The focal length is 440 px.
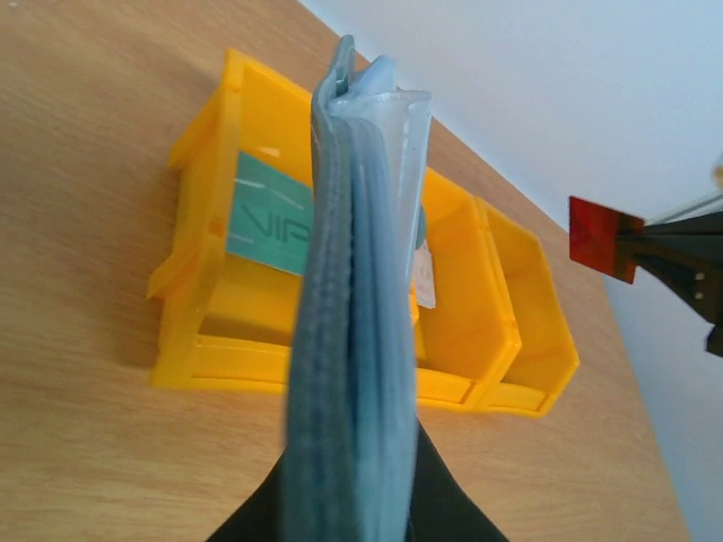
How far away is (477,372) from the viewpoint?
0.335 meters

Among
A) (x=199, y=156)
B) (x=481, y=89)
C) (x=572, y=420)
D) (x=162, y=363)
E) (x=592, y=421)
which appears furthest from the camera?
(x=481, y=89)

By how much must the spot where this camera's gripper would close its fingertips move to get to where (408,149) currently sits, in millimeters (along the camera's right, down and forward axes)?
(13, -65, 20)

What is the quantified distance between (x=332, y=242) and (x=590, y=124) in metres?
0.715

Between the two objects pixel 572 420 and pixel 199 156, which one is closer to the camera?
pixel 199 156

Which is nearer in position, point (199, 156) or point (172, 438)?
point (172, 438)

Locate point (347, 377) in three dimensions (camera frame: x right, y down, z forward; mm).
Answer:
(-2, 17, 67)

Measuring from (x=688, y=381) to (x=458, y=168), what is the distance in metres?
0.532

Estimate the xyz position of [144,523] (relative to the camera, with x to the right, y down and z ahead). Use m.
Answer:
(-0.094, 0.113, 0.193)

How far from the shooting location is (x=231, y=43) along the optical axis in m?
0.372

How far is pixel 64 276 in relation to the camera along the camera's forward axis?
0.212 m

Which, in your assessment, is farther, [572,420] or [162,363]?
[572,420]

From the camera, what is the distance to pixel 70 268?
0.706 feet

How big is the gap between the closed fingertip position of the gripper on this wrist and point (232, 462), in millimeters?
165

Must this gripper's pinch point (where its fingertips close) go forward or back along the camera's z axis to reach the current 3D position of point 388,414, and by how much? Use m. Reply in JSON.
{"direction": "back", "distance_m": 0.029}

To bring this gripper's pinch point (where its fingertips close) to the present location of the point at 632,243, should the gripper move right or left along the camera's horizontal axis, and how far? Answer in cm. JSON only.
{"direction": "right", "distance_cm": 19.0}

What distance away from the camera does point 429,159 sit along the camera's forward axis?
545 millimetres

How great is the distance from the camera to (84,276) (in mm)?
218

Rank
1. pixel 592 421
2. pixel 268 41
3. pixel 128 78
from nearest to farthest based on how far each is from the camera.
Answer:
pixel 128 78 → pixel 268 41 → pixel 592 421

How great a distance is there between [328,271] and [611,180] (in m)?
0.830

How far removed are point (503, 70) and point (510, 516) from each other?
1.717 feet

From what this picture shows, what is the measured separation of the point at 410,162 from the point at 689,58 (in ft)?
2.185

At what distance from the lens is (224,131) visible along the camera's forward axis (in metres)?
0.216

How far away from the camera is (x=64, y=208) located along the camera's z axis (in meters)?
0.225

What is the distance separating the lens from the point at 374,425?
6.5 centimetres

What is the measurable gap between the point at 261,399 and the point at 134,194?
0.458 ft

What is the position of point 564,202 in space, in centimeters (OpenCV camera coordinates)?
(37.9, -12.0, 80.8)
